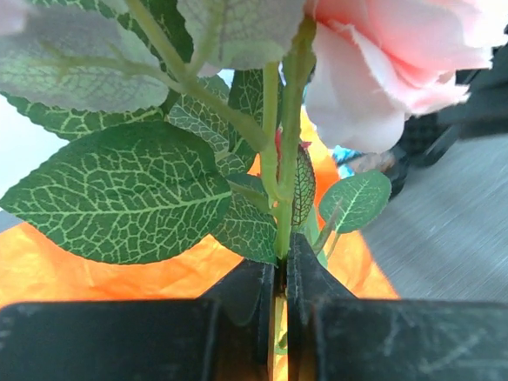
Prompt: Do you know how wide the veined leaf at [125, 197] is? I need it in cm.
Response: About 4.1 cm across.

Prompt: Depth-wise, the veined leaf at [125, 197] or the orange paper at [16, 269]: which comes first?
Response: That's the veined leaf.

